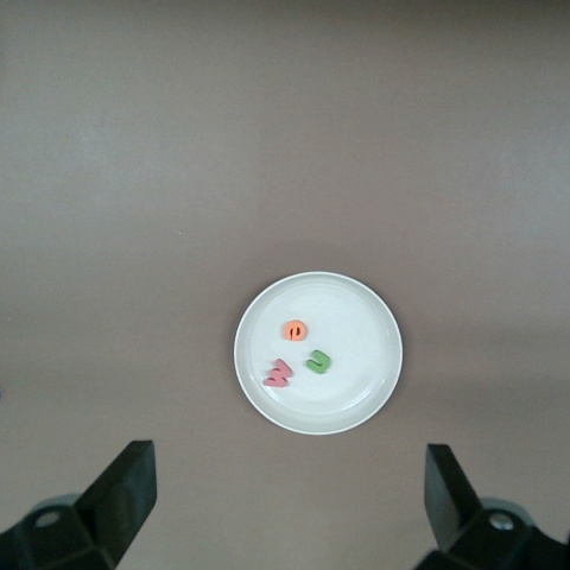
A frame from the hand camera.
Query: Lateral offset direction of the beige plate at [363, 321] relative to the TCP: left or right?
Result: right
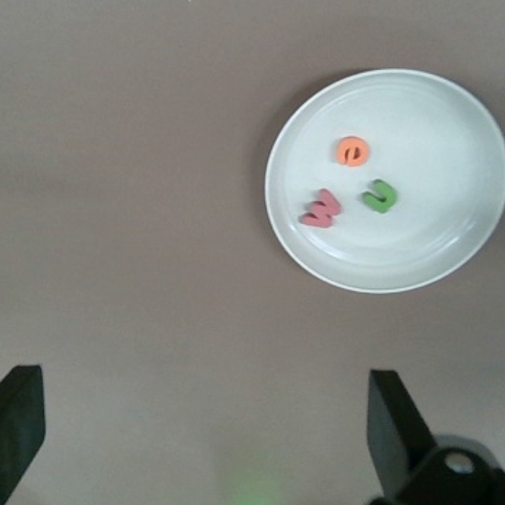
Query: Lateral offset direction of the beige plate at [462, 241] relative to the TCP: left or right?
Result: right
